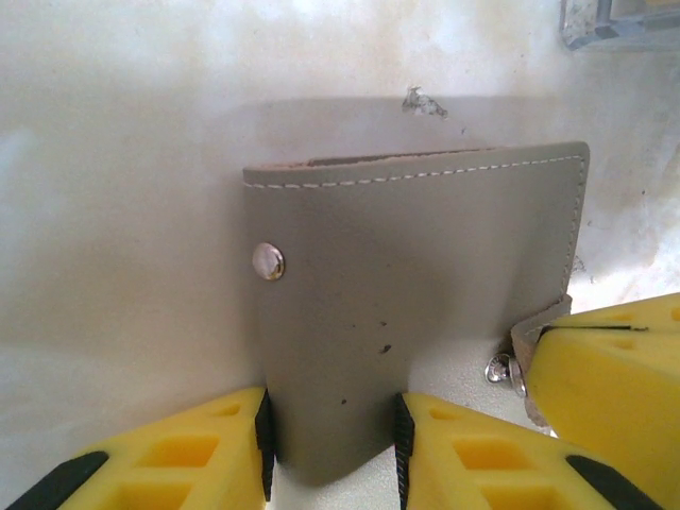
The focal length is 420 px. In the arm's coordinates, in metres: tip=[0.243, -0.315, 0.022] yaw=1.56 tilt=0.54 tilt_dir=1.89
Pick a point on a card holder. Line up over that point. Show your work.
Card holder: at (414, 287)
Going straight down, the gripper lands at: (336, 411)
Offset right in the picture ≈ 0.012 m
Offset up in the picture ≈ 0.031 m
Picture right, in the arm's axes = (cos(yaw), sin(yaw)) = (cos(1.56), sin(1.56)) = (0.011, 1.000)
Picture up, in the arm's axes = (-sin(yaw), cos(yaw)) = (-1.000, 0.011)
Move = offset right × picture right + offset up × picture up = 0.012 × (0.011, 1.000) + 0.031 × (-1.000, 0.011) = (-0.031, 0.012) m
New position = tip + move = (0.243, -0.315) + (-0.031, 0.012) = (0.212, -0.303) m
Length of the move = √((-0.031)² + 0.012²) = 0.033 m
Already lined up (within 0.02 m)? 0.033 ≥ 0.02, so no
